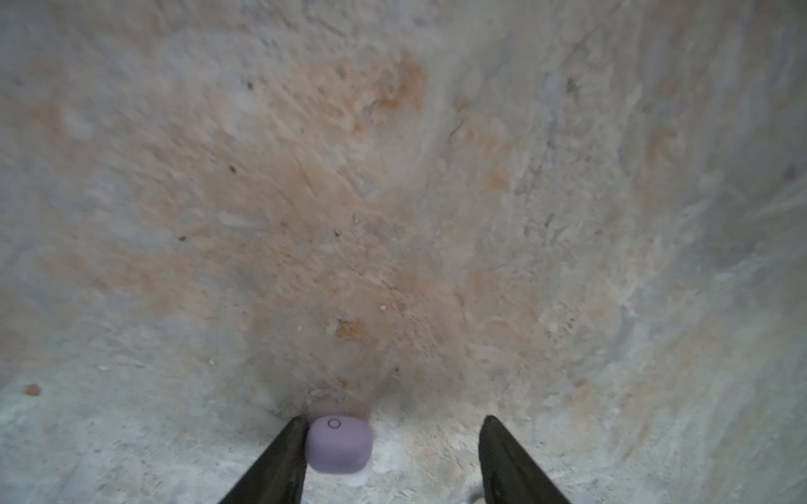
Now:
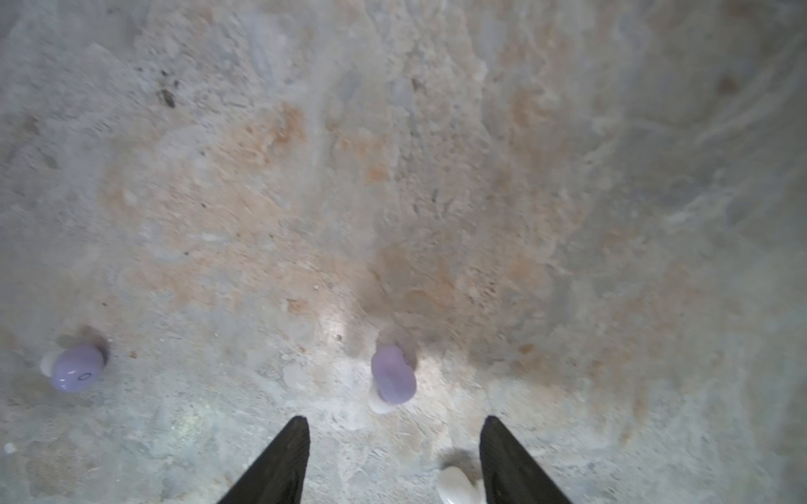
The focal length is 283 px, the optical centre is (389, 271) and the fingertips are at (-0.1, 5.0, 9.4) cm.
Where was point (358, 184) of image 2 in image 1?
[471, 188]
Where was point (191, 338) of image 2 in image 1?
[164, 366]
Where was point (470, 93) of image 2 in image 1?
[617, 116]
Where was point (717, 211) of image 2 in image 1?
[747, 275]
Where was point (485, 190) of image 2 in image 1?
[597, 224]
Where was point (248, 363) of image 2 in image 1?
[257, 400]
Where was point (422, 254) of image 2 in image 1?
[517, 282]
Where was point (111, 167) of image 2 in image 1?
[39, 57]
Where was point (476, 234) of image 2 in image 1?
[574, 268]
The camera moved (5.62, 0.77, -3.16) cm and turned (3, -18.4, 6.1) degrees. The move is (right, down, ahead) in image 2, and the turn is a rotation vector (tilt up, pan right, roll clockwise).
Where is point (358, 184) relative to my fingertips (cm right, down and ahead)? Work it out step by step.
Match in image 1: (471, 188)
Lens distortion: small
Without the rotation = (471, 188) rotated by (-3, 18.4, -6.1) degrees = (571, 178)
Parallax in x = 571 - 358 = 213 px
Pixels from centre = 571 - 389 = 182 px
Depth = (focal length * move right - pixels from centre * move ahead) / parallax = (283 * 5.62 - 182 * (-3.16)) / 213 = (1590.46 - (-575.12)) / 213 = 2165.58 / 213 = 10.2 cm
Right of the camera: about -1.1 cm
Down from the camera: about -2.9 cm
From the fingertips = (right, down, depth) - fingertips = (-1.1, -2.9, 10.2) - (-0.1, 5.0, 9.4) = (-1.0, -7.9, 0.8) cm
Between the fingers? no
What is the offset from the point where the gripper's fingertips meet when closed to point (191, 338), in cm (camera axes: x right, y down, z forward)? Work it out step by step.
Match in image 1: (164, 366)
Lens distortion: small
Without the rotation = (164, 366) rotated by (-3, 18.4, -6.1) degrees = (292, 381)
Parallax in x = 292 - 191 = 101 px
Pixels from centre = 292 - 389 = -97 px
Depth = (focal length * move right - pixels from centre * move ahead) / parallax = (283 * 5.62 - (-97) * (-3.16)) / 101 = (1590.46 - 306.52) / 101 = 1283.94 / 101 = 12.7 cm
Right of the camera: about -8.8 cm
Down from the camera: about 2.8 cm
From the fingertips = (right, down, depth) - fingertips = (-8.8, 2.8, 12.7) - (-0.1, 5.0, 9.4) = (-8.7, -2.2, 3.3) cm
Between the fingers? no
